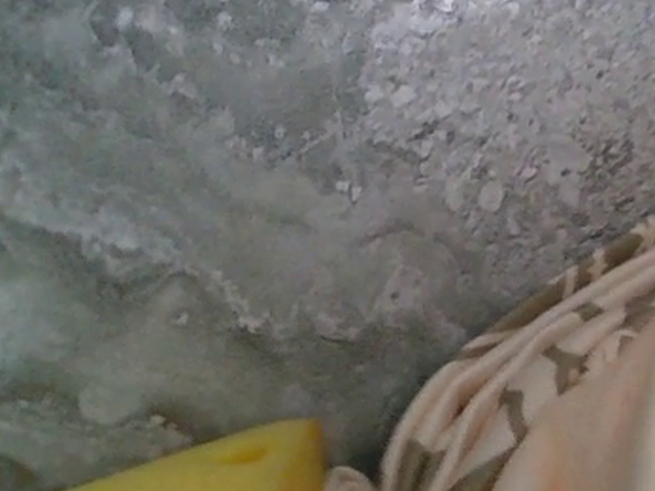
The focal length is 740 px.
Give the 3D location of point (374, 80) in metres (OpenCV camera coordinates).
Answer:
(0.005, -0.019, 0.084)

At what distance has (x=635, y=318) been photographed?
0.286 feet

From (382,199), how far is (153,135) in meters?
0.03

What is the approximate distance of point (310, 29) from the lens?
8.0cm

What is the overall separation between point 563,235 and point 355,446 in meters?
0.04

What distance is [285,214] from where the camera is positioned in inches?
3.38

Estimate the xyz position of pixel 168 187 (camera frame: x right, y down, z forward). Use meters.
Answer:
(-0.016, -0.006, 0.080)

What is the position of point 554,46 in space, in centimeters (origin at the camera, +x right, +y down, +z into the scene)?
(2.9, -2.6, 9.1)

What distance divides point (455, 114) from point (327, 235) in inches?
0.85

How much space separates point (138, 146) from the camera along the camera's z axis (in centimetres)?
7.8

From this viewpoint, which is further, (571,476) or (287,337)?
(287,337)

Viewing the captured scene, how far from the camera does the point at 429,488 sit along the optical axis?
8.5 centimetres

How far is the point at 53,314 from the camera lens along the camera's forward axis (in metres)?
0.08

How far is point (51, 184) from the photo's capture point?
0.251ft

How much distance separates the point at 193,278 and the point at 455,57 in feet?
0.13

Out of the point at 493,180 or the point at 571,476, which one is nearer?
the point at 571,476

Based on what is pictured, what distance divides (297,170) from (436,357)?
0.108 ft

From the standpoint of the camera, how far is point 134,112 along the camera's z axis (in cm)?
7.7

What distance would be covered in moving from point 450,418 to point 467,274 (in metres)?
0.02

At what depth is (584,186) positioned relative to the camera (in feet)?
0.33
